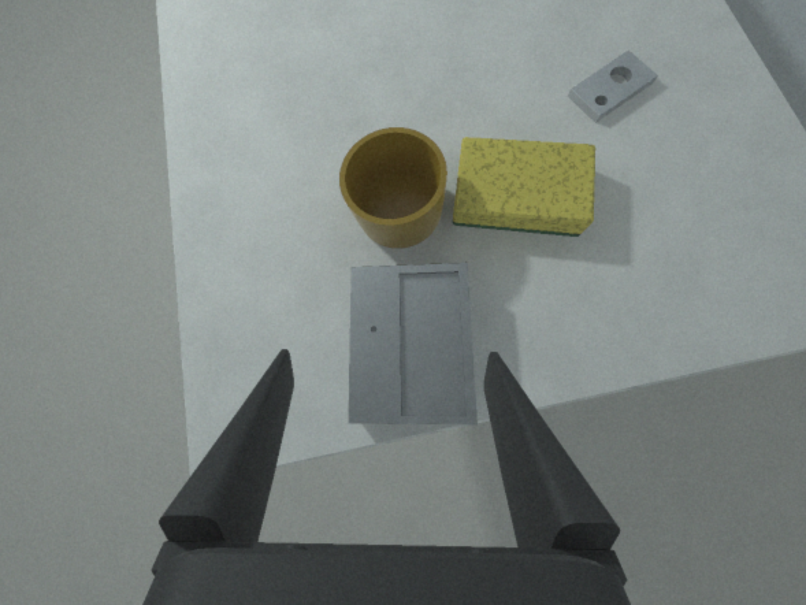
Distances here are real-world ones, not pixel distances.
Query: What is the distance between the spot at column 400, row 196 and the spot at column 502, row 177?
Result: about 3 in
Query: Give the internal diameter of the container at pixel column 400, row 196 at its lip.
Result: about 3 in
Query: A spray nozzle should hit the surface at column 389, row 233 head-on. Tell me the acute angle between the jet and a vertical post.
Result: about 87°
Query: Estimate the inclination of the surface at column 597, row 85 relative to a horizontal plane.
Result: about 0°
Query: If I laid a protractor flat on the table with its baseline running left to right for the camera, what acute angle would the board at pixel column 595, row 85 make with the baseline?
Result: about 35°
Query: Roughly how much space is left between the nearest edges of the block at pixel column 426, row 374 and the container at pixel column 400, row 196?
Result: about 1 in
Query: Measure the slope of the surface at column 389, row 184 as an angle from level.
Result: about 0°
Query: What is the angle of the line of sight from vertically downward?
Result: about 12°
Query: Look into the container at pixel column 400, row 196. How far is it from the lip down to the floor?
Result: about 2 in
